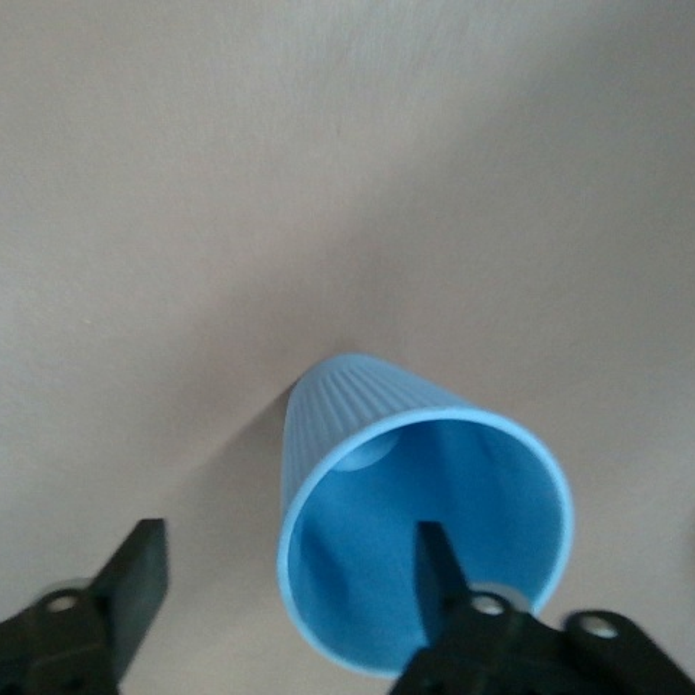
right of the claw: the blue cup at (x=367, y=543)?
Yes
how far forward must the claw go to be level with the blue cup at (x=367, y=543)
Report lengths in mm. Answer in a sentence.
The approach depth from the fingertips to the blue cup at (x=367, y=543) is about 47 mm.
